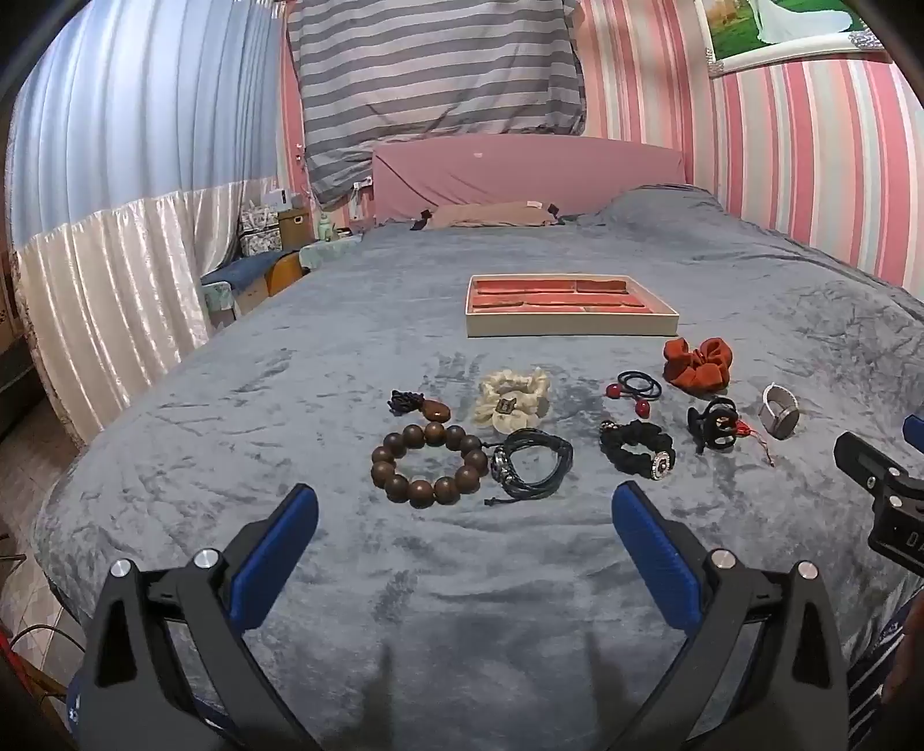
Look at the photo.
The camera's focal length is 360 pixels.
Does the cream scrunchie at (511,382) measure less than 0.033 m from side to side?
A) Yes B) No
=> B) No
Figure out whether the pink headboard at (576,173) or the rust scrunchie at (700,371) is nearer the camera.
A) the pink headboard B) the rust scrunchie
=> B) the rust scrunchie
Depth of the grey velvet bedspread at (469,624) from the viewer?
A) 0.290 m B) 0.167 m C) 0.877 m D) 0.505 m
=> B) 0.167 m
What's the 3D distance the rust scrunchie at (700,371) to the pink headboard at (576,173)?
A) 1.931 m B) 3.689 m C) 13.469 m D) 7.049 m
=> A) 1.931 m
